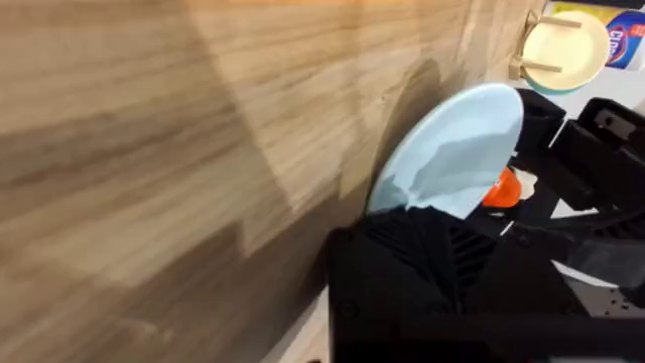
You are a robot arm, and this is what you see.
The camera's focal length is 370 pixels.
### Judging from the image, how far is the cream plate seen at <564, 49> from point <458, 120>?
approx 51.3 cm

### Report the depth value at the cream plate seen at <564, 49>.
That's 55.7 cm.

### How far is point <123, 261> away from point <50, 209>?
About 1.8 cm, straight-line.

